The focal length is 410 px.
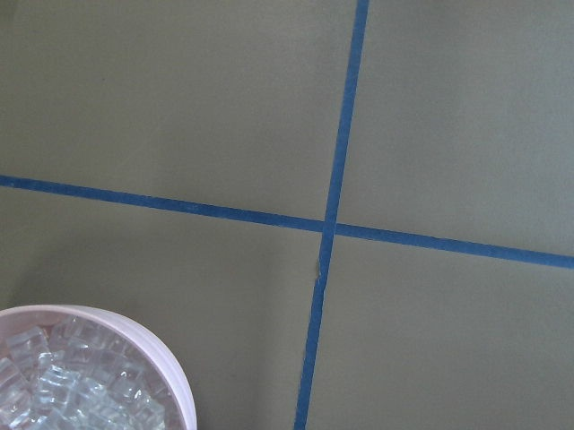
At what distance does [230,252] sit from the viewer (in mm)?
362

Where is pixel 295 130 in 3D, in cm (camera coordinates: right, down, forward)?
(0.6, -7.3, 36.0)

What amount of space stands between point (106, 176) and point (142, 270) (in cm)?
9.1

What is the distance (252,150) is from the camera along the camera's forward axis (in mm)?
363

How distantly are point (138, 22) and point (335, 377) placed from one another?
0.358 metres

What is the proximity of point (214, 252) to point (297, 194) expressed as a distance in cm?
8.8

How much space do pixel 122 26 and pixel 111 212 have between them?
0.168 metres

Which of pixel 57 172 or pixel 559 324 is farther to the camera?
pixel 57 172

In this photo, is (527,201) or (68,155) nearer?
(527,201)

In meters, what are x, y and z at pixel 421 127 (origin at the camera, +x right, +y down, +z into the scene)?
(0.113, -0.073, 0.353)

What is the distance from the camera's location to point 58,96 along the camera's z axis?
1.232 feet

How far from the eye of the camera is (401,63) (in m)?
0.355

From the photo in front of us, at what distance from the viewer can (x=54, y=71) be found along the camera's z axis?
14.81 inches

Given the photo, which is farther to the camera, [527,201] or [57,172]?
[57,172]

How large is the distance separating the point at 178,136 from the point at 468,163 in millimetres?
252

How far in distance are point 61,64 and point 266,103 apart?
0.630 feet

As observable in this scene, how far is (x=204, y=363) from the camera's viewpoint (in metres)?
0.361

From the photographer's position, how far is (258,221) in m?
0.361

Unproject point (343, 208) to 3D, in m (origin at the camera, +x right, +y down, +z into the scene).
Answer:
(0.047, -0.005, 0.356)

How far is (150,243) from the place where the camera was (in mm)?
367

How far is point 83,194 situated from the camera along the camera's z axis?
14.66 inches
